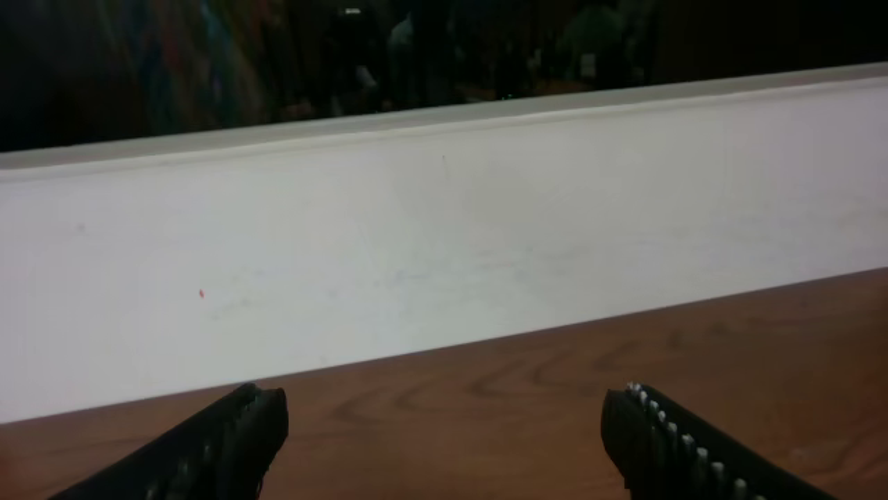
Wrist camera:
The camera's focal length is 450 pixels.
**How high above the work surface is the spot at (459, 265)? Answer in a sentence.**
It's 6.0 in up.

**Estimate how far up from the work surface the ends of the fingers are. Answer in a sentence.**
The drop is 16.7 in.

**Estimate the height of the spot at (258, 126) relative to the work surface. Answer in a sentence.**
It's 14.8 in up.

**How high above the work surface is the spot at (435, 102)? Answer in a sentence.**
It's 15.1 in up.

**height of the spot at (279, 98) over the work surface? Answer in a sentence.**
Its height is 16.0 in.

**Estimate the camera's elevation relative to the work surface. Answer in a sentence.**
It's 19.6 in up.

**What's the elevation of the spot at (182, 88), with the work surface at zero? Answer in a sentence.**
Its height is 17.0 in.

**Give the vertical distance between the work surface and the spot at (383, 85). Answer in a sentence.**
It's 16.2 in up.

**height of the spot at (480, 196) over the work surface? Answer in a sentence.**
Its height is 10.2 in.

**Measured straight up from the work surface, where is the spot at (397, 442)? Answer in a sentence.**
It's 0.0 in up.

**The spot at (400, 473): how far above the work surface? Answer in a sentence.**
Its height is 0.0 in.

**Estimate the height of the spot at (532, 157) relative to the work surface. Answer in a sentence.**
Its height is 12.0 in.

